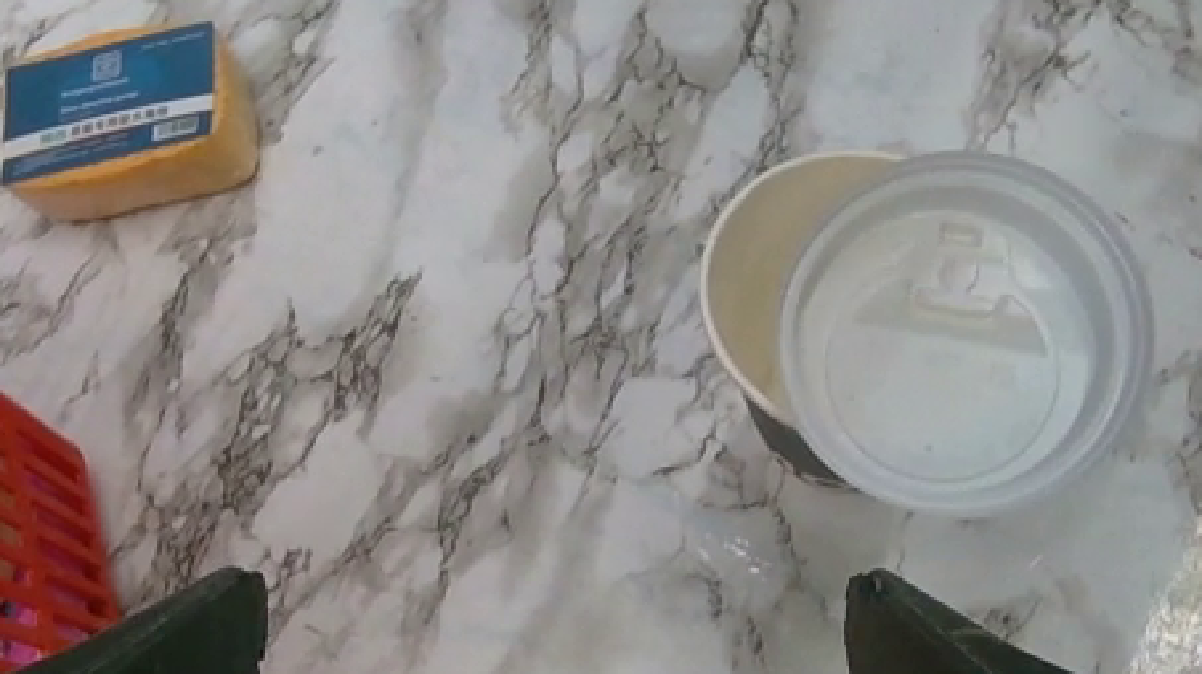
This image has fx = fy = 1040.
answer left or right: which way must the white lid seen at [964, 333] move to be horizontally centred in the image?
Answer:
left
Looking at the gripper camera image, is the white lid wider than 5 centimeters? Write 1 for yes and 0 for no.
Answer:
1
